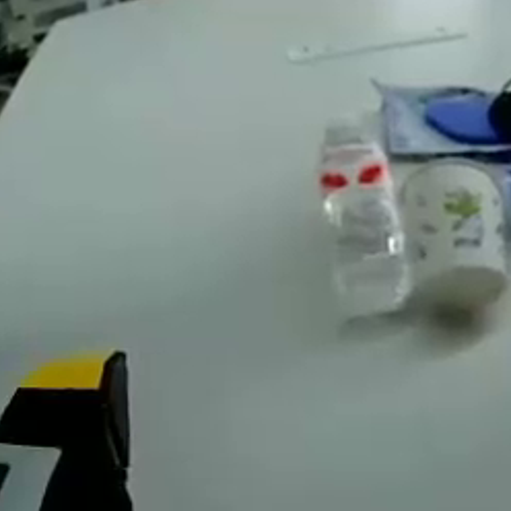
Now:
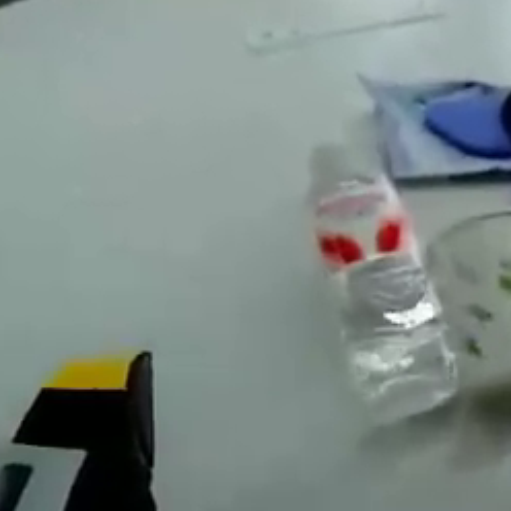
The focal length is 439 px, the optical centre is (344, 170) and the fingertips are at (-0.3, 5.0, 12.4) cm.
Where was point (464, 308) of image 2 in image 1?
[418, 227]
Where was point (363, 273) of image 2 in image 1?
[350, 207]
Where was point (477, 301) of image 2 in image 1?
[427, 221]
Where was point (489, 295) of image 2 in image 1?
[435, 216]
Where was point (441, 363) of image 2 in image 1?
[402, 271]
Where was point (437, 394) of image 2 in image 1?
[398, 292]
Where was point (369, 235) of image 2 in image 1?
[355, 173]
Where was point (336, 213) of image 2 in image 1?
[335, 160]
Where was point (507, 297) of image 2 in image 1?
[448, 217]
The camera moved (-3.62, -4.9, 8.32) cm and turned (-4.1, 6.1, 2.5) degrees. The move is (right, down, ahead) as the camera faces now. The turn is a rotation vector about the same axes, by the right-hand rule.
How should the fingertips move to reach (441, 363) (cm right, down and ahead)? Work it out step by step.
Same point in image 1: (402, 271)
Lens distortion: too large to triangulate
Depth ≈ 18.0 cm
Right of the camera ≈ 4.4 cm
Down from the camera ≈ 8.7 cm
From the fingertips = (right, down, depth) - fingertips = (4.4, 8.7, 18.0) - (-0.3, 5.0, 12.4) = (4.7, 3.7, 5.6) cm
Between the fingers? no
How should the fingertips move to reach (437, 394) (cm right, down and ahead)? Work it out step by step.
Same point in image 1: (398, 292)
Lens distortion: too large to triangulate
Depth ≈ 18.3 cm
Right of the camera ≈ 4.4 cm
Down from the camera ≈ 10.5 cm
From the fingertips = (right, down, depth) - fingertips = (4.4, 10.5, 18.3) - (-0.3, 5.0, 12.4) = (4.7, 5.5, 5.9) cm
Between the fingers? no
